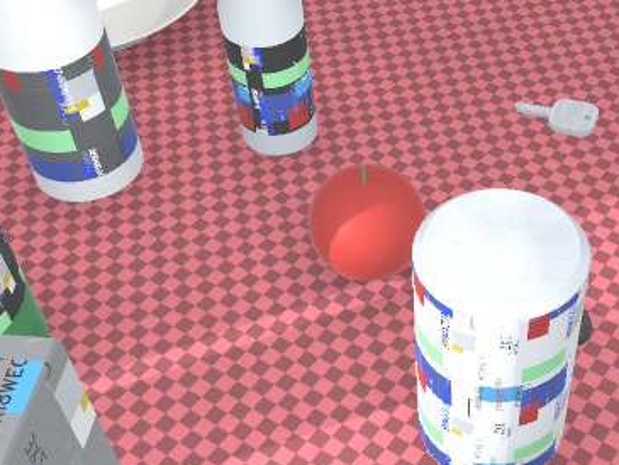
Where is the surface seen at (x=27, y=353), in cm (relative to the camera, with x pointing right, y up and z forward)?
(-6.7, -2.9, 25.1)

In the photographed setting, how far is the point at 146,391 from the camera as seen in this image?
0.488 metres

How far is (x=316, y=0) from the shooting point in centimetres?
69.9

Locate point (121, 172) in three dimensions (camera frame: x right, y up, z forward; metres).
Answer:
(-0.103, 0.033, 0.581)

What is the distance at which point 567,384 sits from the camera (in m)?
0.399

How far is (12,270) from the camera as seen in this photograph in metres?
0.472

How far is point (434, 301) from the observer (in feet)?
1.176

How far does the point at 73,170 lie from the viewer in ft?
1.857

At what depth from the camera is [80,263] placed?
550mm

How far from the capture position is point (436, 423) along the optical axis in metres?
0.416

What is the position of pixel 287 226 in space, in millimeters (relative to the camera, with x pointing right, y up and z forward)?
(-11, 3, 554)

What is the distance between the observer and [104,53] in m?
0.539

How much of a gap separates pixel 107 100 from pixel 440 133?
0.613 feet
